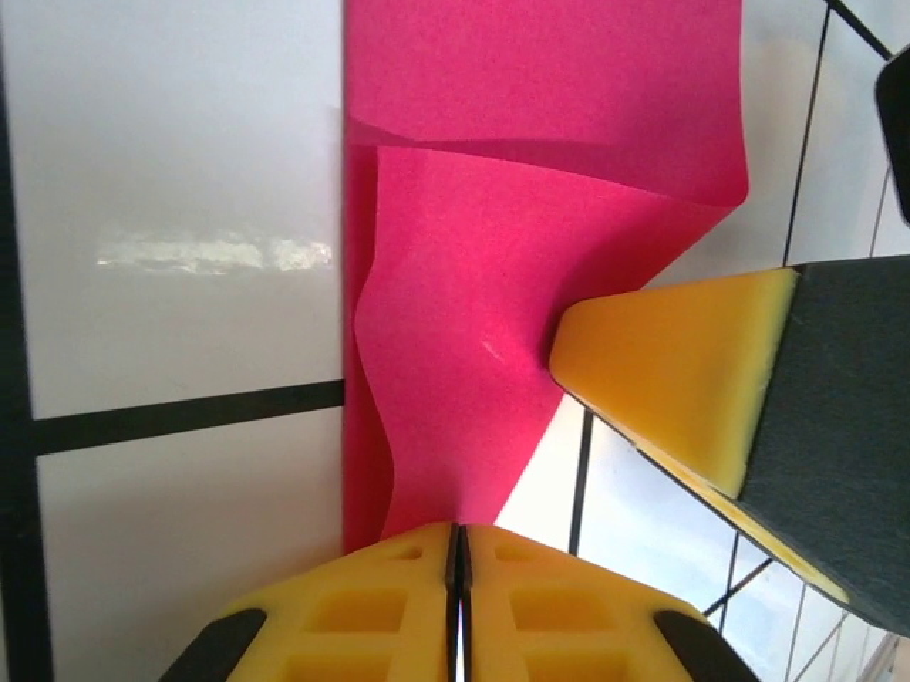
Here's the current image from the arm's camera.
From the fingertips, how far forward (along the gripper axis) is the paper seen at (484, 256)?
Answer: Approximately 2.0 centimeters.
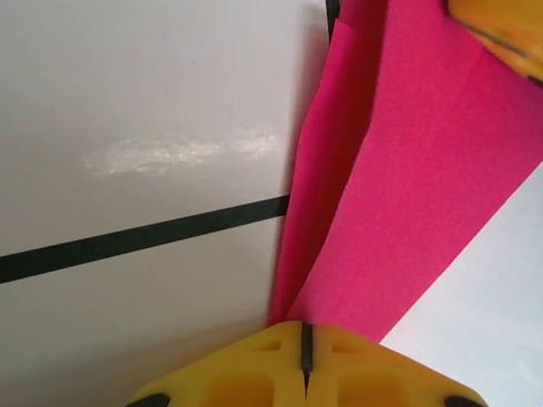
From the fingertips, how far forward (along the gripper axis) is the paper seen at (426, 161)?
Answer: Approximately 3.6 centimeters.
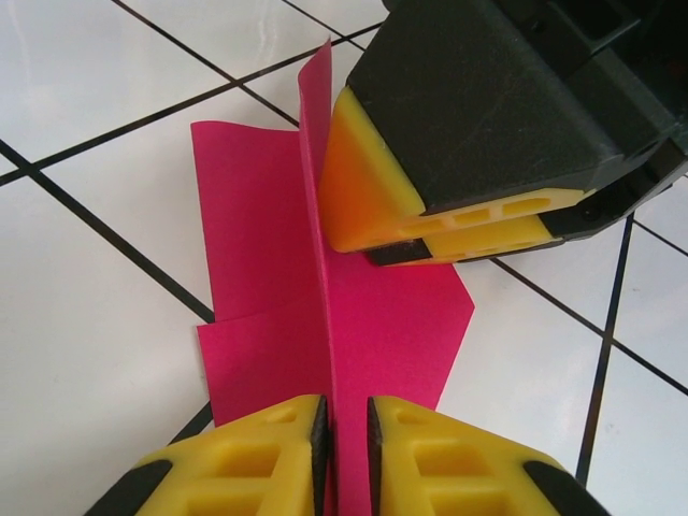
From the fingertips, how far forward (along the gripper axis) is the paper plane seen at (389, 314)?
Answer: Approximately 5.4 centimeters.
